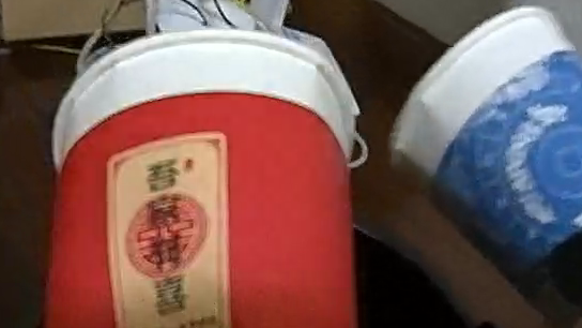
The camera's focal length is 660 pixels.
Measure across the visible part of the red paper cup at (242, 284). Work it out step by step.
Physical size ≈ 5.1 cm
Edges: (48, 284), (353, 284)
Size in the image = 353 - 48 = 305 px
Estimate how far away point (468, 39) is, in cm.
16.3
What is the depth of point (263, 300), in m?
0.094
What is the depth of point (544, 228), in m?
0.149
